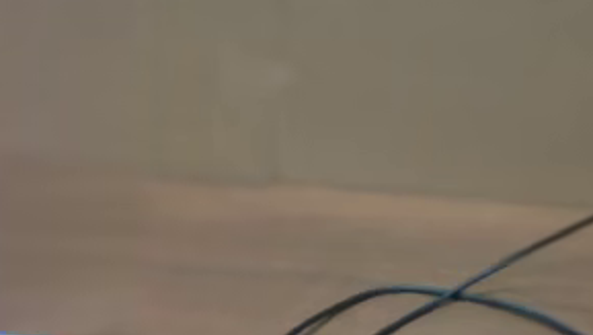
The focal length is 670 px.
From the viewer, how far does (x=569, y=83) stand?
570 mm

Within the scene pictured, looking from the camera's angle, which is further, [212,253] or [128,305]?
[212,253]

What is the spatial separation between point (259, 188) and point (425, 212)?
17.5cm

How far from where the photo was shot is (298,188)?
685mm

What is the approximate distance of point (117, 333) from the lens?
1.560ft

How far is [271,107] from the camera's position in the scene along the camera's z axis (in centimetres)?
66.2

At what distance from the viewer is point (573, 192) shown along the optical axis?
606 mm

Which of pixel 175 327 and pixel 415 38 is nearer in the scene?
pixel 175 327

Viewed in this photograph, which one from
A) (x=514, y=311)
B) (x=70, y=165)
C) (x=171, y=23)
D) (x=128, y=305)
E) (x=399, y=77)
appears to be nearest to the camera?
(x=514, y=311)

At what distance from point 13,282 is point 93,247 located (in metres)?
0.07

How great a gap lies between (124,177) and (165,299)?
0.819ft

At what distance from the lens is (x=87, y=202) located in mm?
675

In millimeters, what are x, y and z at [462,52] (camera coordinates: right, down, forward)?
(151, -104, 587)

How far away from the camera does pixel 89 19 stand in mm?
682

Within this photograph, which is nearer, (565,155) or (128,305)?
(128,305)

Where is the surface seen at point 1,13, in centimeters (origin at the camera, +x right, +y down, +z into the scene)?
(-29.2, -15.5, 70.8)

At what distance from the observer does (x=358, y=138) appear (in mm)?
648

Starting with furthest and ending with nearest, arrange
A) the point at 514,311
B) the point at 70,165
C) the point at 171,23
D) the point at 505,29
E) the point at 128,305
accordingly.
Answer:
the point at 70,165 → the point at 171,23 → the point at 505,29 → the point at 128,305 → the point at 514,311

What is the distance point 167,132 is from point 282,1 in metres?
0.19

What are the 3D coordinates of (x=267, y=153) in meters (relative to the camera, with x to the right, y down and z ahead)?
(-0.026, -0.015, 0.682)

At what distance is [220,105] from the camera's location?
67.6 cm

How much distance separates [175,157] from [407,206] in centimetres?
24.8

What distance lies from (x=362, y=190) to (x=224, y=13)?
0.709 ft
